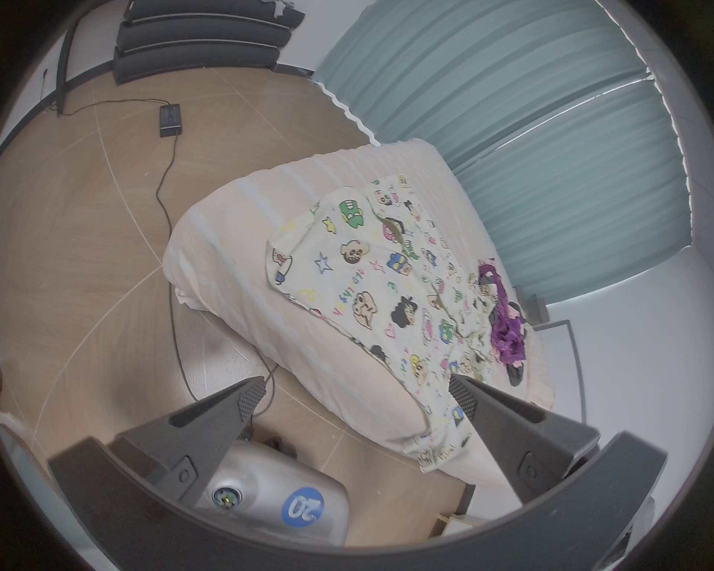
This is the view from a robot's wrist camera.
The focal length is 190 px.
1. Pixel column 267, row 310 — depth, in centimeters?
20.7 centimeters
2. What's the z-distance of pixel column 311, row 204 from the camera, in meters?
0.254 meters
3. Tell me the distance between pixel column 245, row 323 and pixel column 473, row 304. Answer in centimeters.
57.9 centimeters
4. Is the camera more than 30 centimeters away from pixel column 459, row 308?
yep
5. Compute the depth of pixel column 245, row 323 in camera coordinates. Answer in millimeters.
240 millimeters
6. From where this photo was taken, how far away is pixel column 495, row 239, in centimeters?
155.2 centimeters
